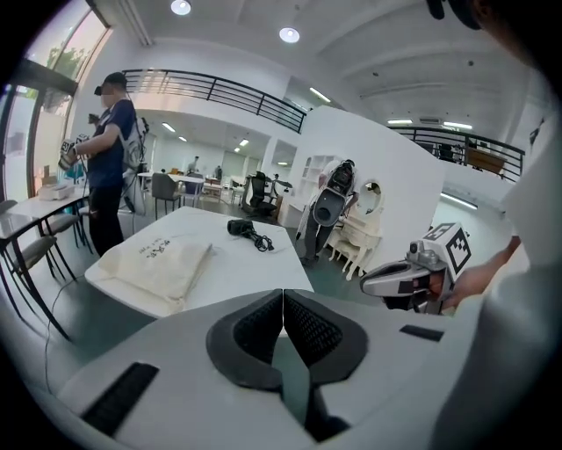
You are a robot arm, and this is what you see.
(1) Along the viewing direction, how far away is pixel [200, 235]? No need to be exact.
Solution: 531 millimeters
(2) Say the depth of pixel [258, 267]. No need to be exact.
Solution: 458 millimeters
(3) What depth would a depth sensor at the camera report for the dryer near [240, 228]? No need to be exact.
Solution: 613 millimeters
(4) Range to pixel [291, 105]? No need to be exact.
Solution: 3578 millimeters
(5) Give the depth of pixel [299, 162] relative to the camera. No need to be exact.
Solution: 3942 millimeters
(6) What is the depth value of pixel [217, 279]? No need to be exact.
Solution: 350 millimeters
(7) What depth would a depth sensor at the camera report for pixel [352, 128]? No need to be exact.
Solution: 2326 millimeters
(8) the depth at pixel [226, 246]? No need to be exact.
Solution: 521 millimeters
